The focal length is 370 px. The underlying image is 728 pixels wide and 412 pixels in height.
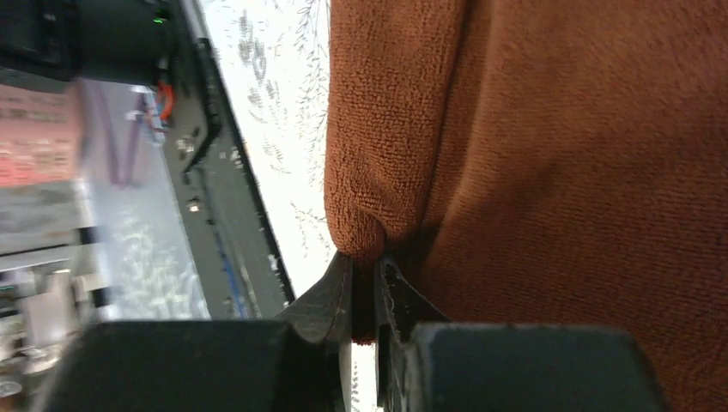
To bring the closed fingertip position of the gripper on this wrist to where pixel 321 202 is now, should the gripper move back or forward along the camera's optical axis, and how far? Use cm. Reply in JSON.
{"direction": "forward", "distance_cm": 4.7}

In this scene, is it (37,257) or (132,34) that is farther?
(37,257)

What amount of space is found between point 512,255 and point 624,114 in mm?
50

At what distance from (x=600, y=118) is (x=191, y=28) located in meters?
0.28

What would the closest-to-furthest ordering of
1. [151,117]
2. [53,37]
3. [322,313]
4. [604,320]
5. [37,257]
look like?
[322,313] → [604,320] → [53,37] → [151,117] → [37,257]

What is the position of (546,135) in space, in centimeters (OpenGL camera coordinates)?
(5.1, 2.2, -10.6)

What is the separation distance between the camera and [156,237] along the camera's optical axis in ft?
1.27

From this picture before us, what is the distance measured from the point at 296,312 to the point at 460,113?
82 mm

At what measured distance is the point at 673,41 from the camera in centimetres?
8.8

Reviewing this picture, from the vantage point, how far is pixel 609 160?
0.323 ft

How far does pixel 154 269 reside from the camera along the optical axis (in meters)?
0.40

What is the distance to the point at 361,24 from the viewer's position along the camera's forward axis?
11.8 centimetres

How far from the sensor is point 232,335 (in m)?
0.03

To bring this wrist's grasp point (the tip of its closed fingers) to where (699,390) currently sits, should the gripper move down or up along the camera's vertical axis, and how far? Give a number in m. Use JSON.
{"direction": "down", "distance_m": 0.028}

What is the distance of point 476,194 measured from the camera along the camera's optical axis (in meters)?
0.12

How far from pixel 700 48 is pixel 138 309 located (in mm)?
559

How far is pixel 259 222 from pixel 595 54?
0.20 m

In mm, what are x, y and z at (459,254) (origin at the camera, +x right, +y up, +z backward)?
(32, -15, -127)

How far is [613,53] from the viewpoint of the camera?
9.5cm

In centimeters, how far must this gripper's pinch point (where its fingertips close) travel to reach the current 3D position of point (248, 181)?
13.1

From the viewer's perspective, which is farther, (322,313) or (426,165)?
(426,165)

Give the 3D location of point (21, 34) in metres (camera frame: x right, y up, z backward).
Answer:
(-0.201, 0.102, -0.215)

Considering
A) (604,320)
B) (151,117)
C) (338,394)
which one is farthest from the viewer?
(151,117)

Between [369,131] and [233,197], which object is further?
[233,197]

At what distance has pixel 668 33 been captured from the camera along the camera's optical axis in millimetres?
88

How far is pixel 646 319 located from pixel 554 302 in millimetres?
22

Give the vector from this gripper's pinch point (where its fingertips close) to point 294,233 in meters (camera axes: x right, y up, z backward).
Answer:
(-0.041, 0.004, -0.067)
